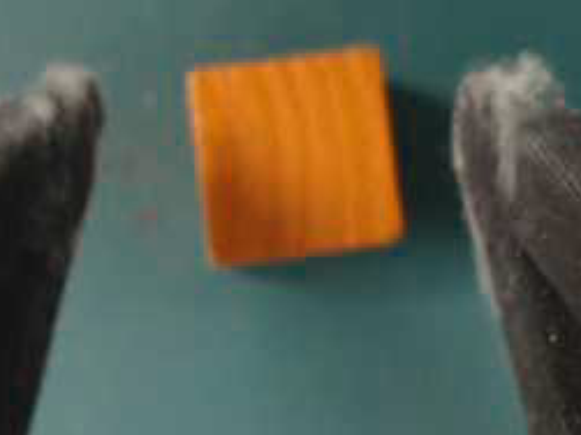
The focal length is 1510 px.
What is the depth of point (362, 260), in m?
0.22
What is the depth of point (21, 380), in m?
0.13
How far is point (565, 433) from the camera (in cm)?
13.4
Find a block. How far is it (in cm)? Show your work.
Location: (295, 156)
Endpoints: (284, 60), (308, 255)
Size in the image = √((308 − 284)² + (255 − 60)²) = 196 px
Physical size ≈ 2.4 cm
Distance = focal length × physical size / size in the image = 1510 × 2.4 / 196 = 18.5 cm
